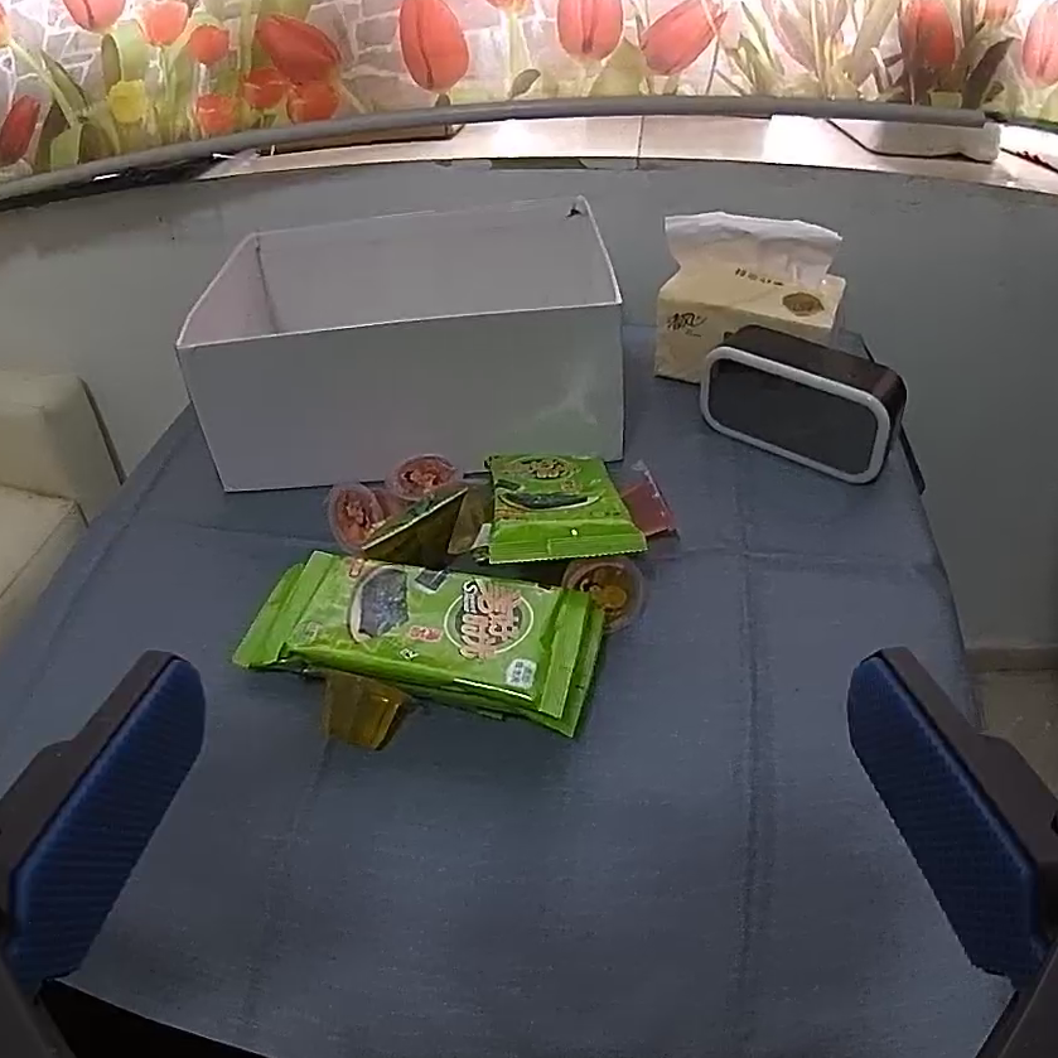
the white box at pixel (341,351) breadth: 282 mm
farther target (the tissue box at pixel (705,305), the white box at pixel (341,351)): the tissue box
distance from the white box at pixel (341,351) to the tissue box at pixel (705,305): 265 mm
